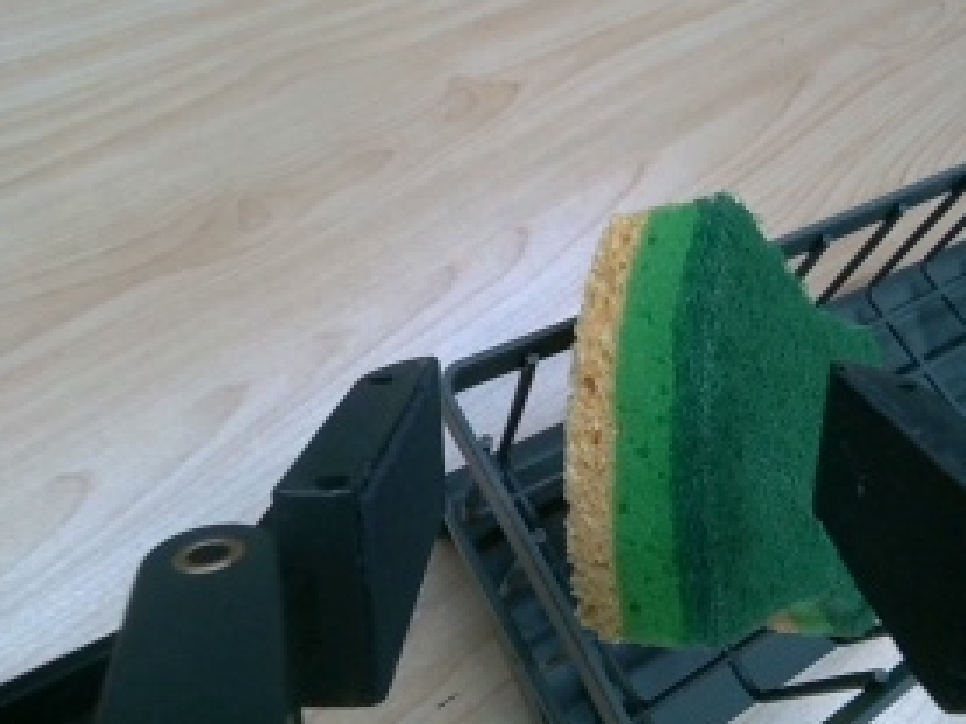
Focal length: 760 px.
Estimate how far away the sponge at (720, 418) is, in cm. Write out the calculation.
Actual size ≈ 7.5 cm
Edge pixels: (717, 646), (723, 198)
Apparent size = √((723 − 717)² + (646 − 198)²) = 448 px
Distance from the camera = focal length × actual size / apparent size = 760 × 7.5 / 448 = 12.7 cm
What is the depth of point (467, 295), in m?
0.274
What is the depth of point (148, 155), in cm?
27.5
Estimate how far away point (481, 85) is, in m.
0.322
